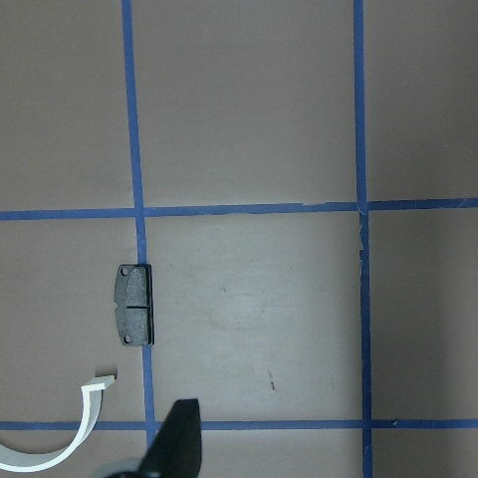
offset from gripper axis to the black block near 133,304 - 197 millimetres left, then 49 millimetres down
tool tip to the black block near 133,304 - 390 millimetres
